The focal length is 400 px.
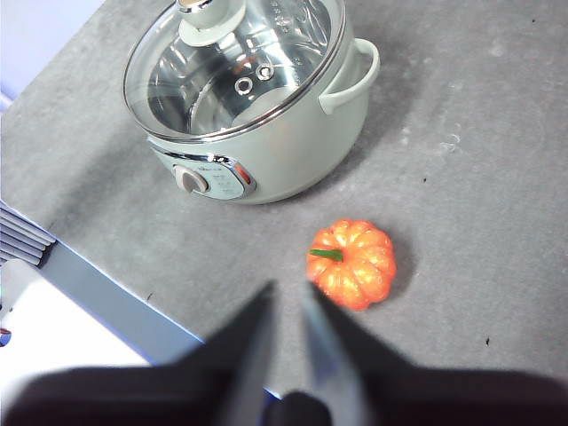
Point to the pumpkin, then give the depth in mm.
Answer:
[352, 263], 341 mm

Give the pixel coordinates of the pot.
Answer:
(284,160)

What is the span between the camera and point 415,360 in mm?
339

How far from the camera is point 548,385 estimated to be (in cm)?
5.6

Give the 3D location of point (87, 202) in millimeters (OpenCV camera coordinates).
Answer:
(-285, -12, 563)

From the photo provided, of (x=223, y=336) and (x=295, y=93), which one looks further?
(x=295, y=93)

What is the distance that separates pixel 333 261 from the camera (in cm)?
35.1

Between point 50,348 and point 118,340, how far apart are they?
92 mm

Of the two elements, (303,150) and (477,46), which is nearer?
(303,150)

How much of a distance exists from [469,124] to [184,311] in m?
0.363

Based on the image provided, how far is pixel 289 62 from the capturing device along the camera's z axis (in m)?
0.493

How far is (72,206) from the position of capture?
57.0 cm

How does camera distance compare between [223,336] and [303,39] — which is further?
[303,39]

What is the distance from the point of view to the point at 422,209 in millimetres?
399

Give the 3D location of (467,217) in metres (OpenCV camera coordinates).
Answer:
(0.167, 0.006, 0.381)

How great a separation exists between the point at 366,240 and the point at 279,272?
0.114 metres

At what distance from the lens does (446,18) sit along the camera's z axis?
1.660ft

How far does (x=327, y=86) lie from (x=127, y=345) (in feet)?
1.111

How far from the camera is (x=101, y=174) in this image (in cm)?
58.2
